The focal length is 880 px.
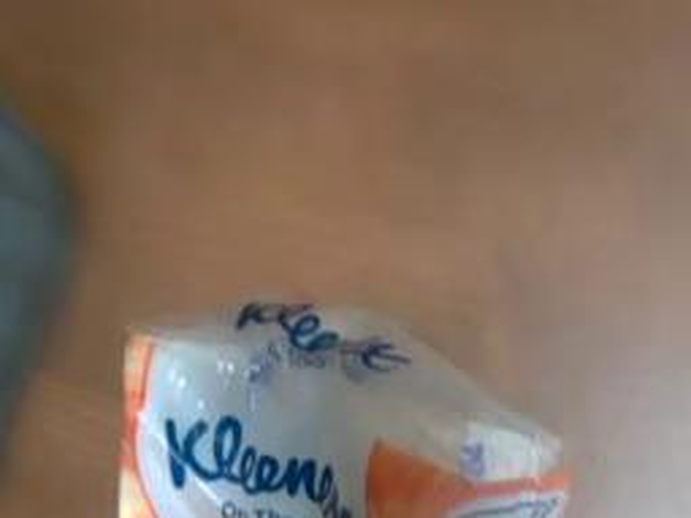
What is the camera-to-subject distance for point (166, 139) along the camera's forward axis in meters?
0.450

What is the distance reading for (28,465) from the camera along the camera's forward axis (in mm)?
418

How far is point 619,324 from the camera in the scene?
386mm

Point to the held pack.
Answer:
(250, 500)

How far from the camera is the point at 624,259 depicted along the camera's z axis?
393 mm

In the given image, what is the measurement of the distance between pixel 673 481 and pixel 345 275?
0.173 metres

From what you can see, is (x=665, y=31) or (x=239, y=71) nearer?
(x=665, y=31)

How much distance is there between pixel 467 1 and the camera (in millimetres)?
440

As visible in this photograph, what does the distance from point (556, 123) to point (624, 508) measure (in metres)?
0.179

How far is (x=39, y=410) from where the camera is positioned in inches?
16.69

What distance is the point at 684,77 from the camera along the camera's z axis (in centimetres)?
41.0

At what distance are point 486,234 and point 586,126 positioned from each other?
70mm

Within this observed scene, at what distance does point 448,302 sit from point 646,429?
104 millimetres

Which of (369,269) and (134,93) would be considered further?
(134,93)

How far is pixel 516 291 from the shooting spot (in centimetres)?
39.8

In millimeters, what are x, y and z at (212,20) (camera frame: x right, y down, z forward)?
(-66, -120, 462)

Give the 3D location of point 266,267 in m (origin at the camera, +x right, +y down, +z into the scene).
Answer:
(-0.037, 0.005, 0.422)

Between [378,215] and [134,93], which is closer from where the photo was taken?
[378,215]
